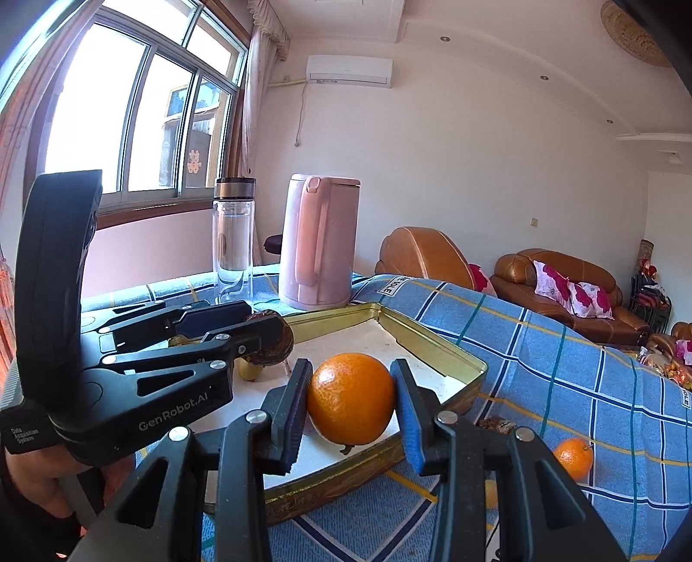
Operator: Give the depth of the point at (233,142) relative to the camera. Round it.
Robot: 1.80 meters
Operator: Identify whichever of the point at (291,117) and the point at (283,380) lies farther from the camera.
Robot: The point at (291,117)
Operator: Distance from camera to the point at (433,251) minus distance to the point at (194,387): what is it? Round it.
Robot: 1.23 meters
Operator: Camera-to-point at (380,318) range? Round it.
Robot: 0.38 meters
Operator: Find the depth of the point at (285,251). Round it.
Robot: 0.45 meters
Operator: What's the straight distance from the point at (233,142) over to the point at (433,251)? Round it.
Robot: 1.83 meters
